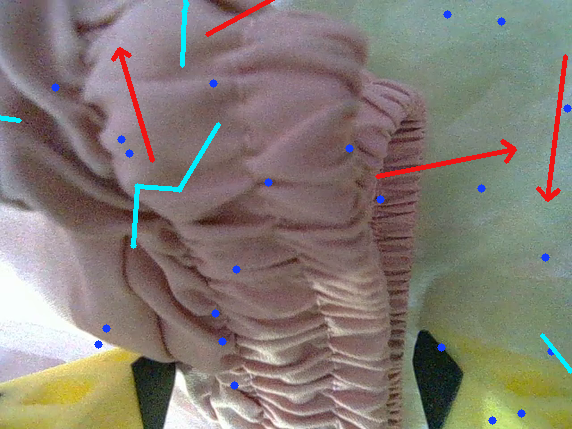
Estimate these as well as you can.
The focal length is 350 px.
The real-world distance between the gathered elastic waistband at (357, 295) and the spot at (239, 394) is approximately 1.6 inches.
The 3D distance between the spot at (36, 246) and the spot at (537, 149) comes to 4.2 inches.
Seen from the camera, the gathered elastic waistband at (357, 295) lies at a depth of 2.6 inches.
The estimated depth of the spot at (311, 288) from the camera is 2.6 inches.
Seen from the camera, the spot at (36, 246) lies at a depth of 2.7 inches.
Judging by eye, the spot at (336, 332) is 2.8 inches from the camera.
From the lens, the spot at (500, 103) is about 2.9 inches away.
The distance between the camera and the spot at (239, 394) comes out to 3.2 inches.
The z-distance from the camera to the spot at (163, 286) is 2.6 inches.
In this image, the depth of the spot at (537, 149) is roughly 2.9 inches.
